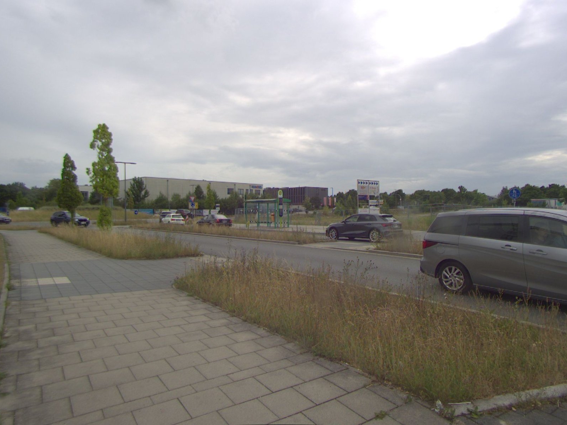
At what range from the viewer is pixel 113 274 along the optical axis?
8.46 meters

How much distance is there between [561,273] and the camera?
211 inches

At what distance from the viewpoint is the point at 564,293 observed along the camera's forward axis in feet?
17.6

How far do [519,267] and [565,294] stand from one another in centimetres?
67

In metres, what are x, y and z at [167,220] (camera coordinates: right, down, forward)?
(-11.07, 0.72, 33.19)

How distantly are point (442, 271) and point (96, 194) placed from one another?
17637 millimetres

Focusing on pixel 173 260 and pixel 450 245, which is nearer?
pixel 450 245

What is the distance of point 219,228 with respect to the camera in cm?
2231

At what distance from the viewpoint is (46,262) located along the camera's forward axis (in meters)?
10.0

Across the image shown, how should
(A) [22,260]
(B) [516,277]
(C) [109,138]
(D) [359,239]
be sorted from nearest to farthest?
1. (B) [516,277]
2. (A) [22,260]
3. (D) [359,239]
4. (C) [109,138]

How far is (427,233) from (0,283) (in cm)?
863

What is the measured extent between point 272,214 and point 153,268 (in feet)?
69.9

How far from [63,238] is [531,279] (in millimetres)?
20810

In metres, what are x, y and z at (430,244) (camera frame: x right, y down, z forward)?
(2.99, 0.62, 7.09)

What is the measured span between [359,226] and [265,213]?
16585mm

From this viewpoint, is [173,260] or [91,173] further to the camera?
[91,173]

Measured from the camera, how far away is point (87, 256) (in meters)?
11.6

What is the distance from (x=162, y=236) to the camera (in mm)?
13709

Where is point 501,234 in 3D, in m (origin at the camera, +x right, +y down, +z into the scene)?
(3.79, 0.37, 6.07)

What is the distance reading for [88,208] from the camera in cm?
5243

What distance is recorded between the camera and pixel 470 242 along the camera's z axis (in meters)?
6.46

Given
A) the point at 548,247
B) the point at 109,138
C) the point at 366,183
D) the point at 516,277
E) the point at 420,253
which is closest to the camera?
the point at 548,247

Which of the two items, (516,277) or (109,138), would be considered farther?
(109,138)
